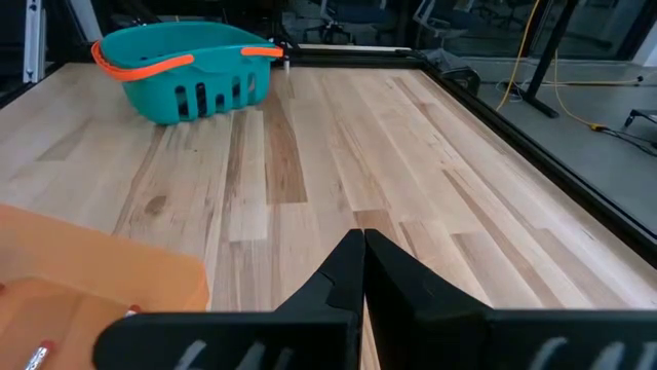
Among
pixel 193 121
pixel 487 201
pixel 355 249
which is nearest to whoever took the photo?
pixel 355 249

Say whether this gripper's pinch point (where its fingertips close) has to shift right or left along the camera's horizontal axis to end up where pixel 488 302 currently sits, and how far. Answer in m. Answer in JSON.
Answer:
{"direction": "right", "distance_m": 0.119}

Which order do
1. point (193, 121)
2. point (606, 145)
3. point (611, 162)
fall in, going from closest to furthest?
point (193, 121)
point (611, 162)
point (606, 145)

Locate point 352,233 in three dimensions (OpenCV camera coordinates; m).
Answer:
(0.006, 0.014, 0.100)

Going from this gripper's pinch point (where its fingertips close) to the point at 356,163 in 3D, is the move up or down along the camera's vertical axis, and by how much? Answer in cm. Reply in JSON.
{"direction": "up", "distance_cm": 4.6}

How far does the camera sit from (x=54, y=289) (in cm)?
25.1

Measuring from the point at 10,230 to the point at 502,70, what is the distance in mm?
4044

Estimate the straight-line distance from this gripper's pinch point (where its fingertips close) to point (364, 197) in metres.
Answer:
0.27

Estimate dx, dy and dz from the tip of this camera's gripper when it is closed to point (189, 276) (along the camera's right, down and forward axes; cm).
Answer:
(-10.7, 4.3, 11.2)

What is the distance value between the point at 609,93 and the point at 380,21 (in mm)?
2536

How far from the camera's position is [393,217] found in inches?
13.88

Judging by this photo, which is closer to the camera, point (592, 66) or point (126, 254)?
point (126, 254)

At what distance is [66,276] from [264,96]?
37.1cm

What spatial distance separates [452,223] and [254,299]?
0.705 ft

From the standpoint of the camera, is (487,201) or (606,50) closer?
(487,201)

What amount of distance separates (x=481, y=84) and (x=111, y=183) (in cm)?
358.4

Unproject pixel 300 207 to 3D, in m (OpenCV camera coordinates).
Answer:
(-0.035, 0.023, 0.352)

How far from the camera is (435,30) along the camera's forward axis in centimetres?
321.0

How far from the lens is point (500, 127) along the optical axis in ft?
1.75

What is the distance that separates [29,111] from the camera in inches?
18.19

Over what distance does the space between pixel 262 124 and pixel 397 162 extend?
205 mm

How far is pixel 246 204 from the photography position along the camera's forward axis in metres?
0.35

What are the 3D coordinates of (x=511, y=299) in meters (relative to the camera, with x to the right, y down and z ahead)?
(0.152, 0.097, 0.281)

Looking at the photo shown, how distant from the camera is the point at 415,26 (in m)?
3.23

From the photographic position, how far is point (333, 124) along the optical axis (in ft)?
1.67

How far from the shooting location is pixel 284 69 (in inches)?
27.15

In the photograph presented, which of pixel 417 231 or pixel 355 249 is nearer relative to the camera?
pixel 355 249
